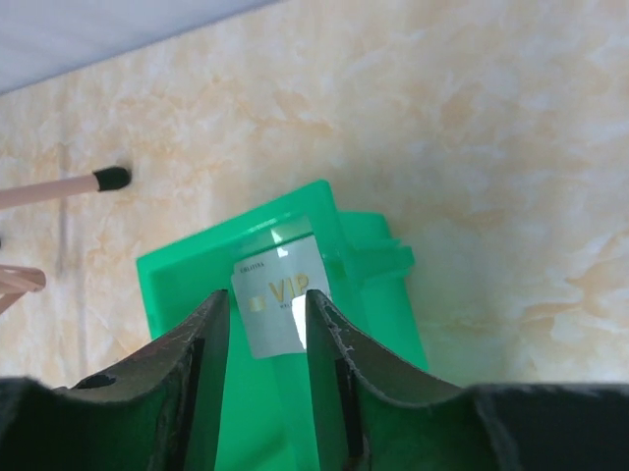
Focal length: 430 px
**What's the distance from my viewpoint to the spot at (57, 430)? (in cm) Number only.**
3.5

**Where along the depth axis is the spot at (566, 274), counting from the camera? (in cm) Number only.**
19.1

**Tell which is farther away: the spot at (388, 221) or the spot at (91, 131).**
spot at (91, 131)

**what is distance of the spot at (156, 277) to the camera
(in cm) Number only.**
21.2

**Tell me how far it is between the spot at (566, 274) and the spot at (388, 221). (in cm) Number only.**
8.3

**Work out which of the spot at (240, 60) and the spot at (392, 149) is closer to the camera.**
spot at (392, 149)

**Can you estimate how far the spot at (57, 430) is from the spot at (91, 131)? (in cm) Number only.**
39.2

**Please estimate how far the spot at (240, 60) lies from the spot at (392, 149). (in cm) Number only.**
12.5

